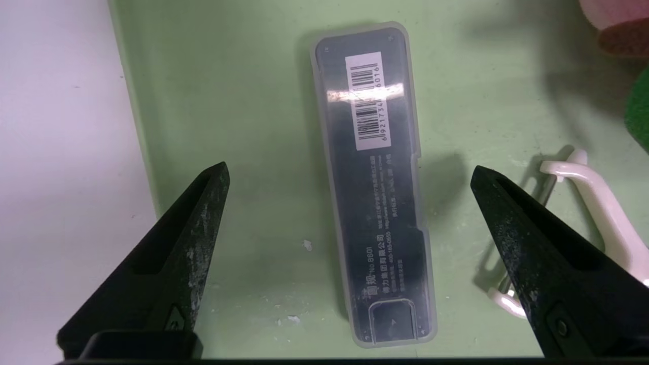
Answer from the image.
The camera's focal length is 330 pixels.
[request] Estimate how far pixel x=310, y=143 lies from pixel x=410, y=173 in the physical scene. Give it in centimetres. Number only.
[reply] 4.3
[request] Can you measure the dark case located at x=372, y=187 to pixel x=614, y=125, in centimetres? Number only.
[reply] 10.1
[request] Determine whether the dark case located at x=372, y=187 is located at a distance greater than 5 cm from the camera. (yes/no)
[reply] Yes.
